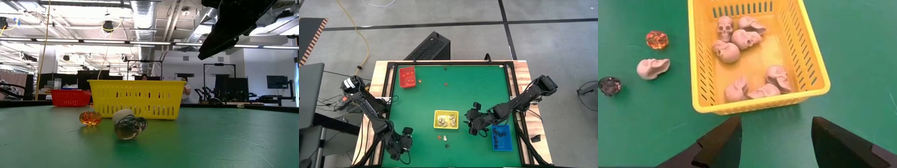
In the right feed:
**Question:** How wide does the hand have to open to take the orange pumpkin seen at (x=656, y=39)?
(1) 0.024 m
(2) 0.047 m
**Answer:** (1)

**Question:** Estimate how far from the lens the orange pumpkin seen at (x=656, y=39) is.
(1) 0.509 m
(2) 2.088 m
(3) 1.031 m
(4) 0.251 m
**Answer:** (4)

**Question:** Tell me how wide the cream skull seen at (x=652, y=67) is.
(1) 0.010 m
(2) 0.022 m
(3) 0.046 m
(4) 0.096 m
**Answer:** (2)

**Question:** How far off is the cream skull seen at (x=652, y=67) from whoever took this picture?
(1) 0.743 m
(2) 0.415 m
(3) 0.129 m
(4) 0.231 m
**Answer:** (4)

